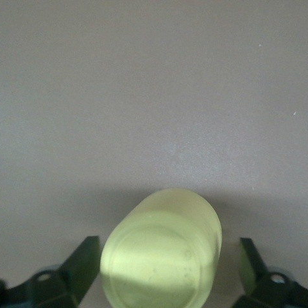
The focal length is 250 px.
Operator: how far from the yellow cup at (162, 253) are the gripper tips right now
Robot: 4.9 cm.
